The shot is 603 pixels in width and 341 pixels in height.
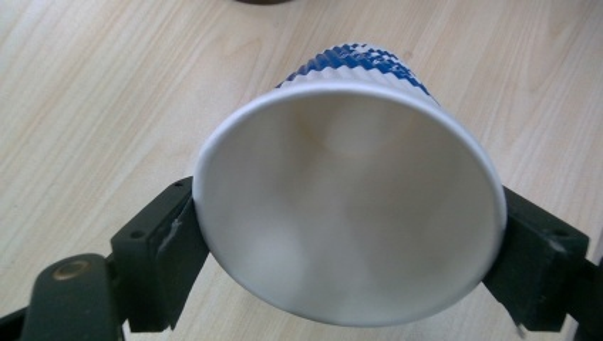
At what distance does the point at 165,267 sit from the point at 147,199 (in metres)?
0.12

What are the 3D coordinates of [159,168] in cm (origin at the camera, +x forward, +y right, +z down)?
(17.7, -8.2, -0.1)

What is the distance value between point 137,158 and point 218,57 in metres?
0.08

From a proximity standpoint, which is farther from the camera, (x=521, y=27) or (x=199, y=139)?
(x=521, y=27)

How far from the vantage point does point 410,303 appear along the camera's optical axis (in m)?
0.09

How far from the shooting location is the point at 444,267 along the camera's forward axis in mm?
87

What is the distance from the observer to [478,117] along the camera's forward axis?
0.19 m

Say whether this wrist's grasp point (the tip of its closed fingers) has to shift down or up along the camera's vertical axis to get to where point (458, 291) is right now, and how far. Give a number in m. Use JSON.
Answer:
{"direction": "down", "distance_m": 0.025}

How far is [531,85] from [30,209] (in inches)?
12.07

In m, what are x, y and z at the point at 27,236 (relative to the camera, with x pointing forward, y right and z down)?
(0.167, -0.150, 0.036)

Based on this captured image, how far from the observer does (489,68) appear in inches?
7.69

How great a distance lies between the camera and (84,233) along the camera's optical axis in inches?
6.66

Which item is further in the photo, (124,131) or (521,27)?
(521,27)

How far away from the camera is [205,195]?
8.1 centimetres

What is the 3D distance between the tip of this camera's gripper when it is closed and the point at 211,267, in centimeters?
9.5

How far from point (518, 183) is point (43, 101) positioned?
0.938 ft

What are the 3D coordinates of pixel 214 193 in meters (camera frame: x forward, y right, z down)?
(0.085, -0.024, 0.006)

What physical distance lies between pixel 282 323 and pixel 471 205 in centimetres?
12.8

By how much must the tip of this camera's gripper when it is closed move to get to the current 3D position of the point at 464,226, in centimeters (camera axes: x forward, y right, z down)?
(-3.0, 3.4, 0.8)

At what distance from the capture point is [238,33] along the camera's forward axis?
0.625 ft

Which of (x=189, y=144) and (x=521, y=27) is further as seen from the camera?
(x=521, y=27)

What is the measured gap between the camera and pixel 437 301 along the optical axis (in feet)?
0.28

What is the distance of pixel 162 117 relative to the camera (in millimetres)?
181

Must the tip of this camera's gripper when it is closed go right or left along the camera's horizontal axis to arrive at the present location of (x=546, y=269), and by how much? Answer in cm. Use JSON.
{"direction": "right", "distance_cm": 4.1}

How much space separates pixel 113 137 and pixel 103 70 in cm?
4.2
